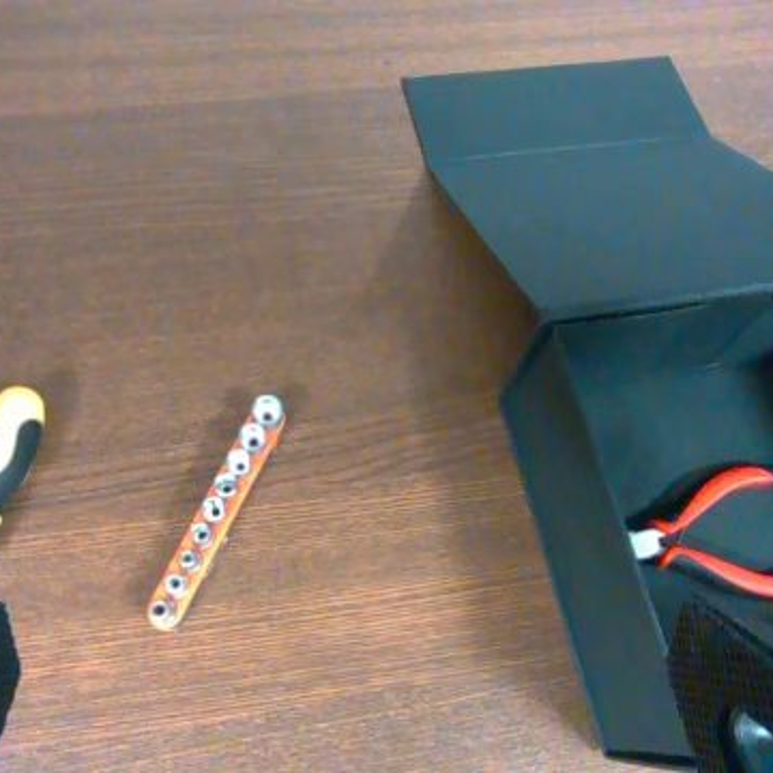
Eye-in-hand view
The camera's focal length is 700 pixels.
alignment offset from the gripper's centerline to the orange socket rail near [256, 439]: 44 millimetres left, 102 millimetres down
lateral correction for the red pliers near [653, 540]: right
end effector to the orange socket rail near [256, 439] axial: 227 millimetres
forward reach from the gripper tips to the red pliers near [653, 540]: 204 millimetres
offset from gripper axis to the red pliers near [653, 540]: 151 millimetres right, 146 millimetres down
